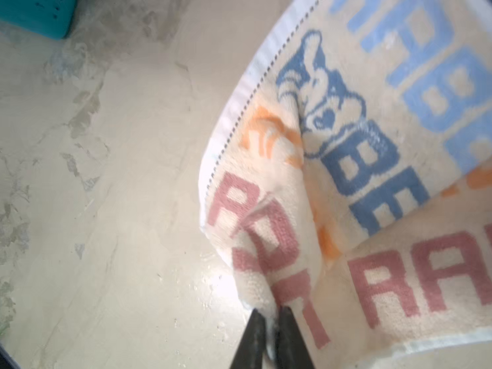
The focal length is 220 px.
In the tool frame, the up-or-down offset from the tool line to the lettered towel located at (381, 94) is 7.7cm up.
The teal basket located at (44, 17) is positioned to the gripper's left.
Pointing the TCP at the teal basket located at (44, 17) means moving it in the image up.
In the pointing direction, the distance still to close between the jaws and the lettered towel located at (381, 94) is 9.8cm.
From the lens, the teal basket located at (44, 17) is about 24.6cm away.
